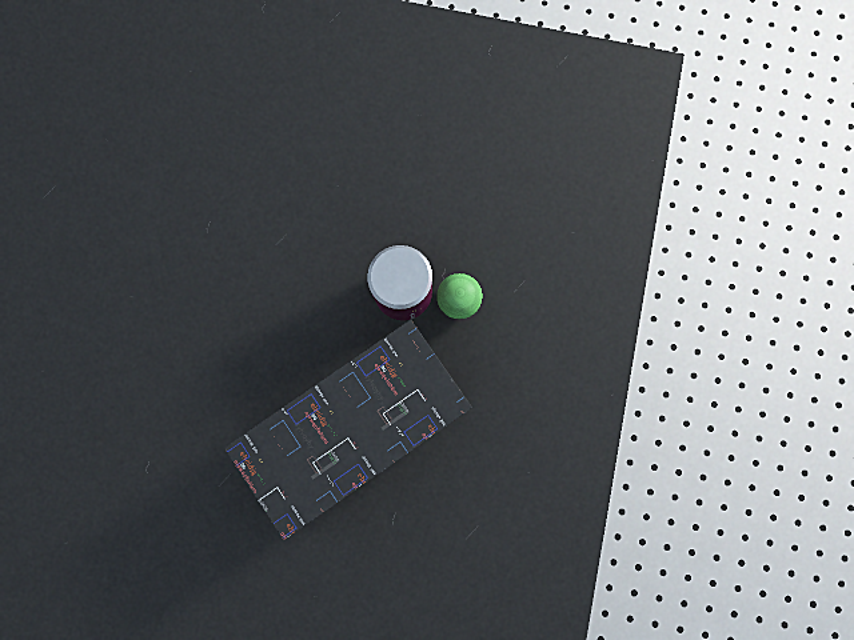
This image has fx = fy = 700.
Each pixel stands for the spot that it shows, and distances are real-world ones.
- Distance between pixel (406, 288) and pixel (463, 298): 8.7 cm
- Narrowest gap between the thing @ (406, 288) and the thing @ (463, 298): 0.7 cm
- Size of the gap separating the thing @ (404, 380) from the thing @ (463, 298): 4.2 cm
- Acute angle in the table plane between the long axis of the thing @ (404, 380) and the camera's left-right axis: 35°
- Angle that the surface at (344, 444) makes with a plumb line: 90°
